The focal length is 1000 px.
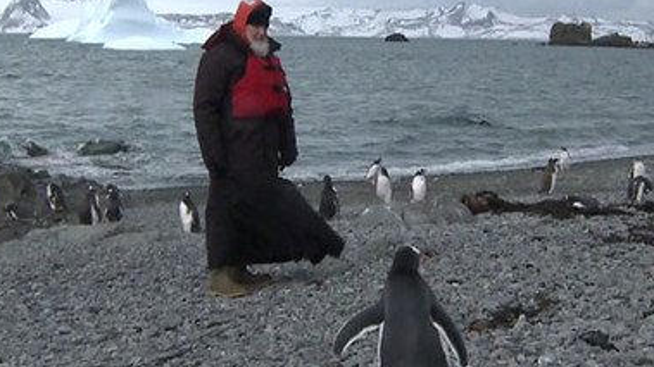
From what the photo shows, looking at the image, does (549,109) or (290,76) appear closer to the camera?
(549,109)

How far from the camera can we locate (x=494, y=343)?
666 cm

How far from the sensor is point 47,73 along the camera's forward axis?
207 feet

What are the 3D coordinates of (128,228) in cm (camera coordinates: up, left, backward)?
(-61, 275, -1411)

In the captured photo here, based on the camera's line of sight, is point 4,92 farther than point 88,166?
Yes

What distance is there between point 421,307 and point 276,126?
121 inches

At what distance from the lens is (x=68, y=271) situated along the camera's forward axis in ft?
36.2

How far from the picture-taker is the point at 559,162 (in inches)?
849

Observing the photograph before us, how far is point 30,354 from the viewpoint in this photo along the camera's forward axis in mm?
8169

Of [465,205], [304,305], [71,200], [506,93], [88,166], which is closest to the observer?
[304,305]

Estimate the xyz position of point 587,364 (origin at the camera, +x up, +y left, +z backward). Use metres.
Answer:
(-1.11, -1.60, -6.10)

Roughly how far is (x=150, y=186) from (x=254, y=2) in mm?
14084

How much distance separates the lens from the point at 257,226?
8587 millimetres

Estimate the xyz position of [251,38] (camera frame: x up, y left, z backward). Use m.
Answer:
(1.16, 0.60, -7.98)

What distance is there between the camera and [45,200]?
62.9ft

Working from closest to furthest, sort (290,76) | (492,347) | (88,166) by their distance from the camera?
1. (492,347)
2. (88,166)
3. (290,76)

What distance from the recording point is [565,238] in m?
10.9

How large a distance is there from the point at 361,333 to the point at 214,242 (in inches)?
113

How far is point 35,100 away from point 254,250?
36.3 metres

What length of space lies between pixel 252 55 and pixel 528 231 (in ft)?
15.1

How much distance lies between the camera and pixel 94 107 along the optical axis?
3957cm

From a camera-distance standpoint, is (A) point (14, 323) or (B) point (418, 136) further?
(B) point (418, 136)

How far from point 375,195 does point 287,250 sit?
11235mm
